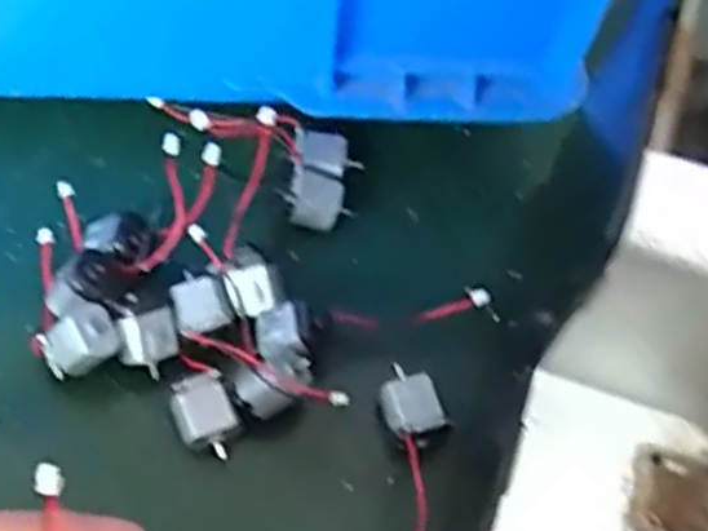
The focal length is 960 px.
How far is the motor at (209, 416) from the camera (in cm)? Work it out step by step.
Opposite edges: (186, 377), (225, 461)
Real span ≈ 3.0 cm
Span in the image = √((225 − 186)² + (461 − 377)²) = 93 px
Depth = focal length × real span / span in the image = 960 × 3.0 / 93 = 31.0 cm
